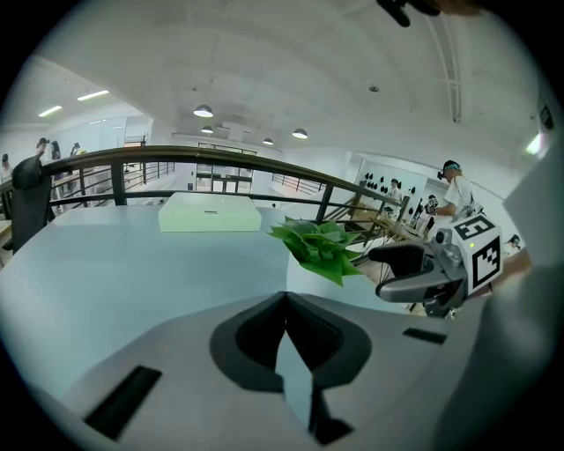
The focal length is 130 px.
Question: Tell me how far into the scene the dark curved railing at (176, 154) sits, measured from the camera. Answer in feet.
Answer: 1.6 ft

Question: For my depth test, please say which of the surface at (185, 314) and the surface at (220, 161) is the farther object.
Answer: the surface at (220, 161)

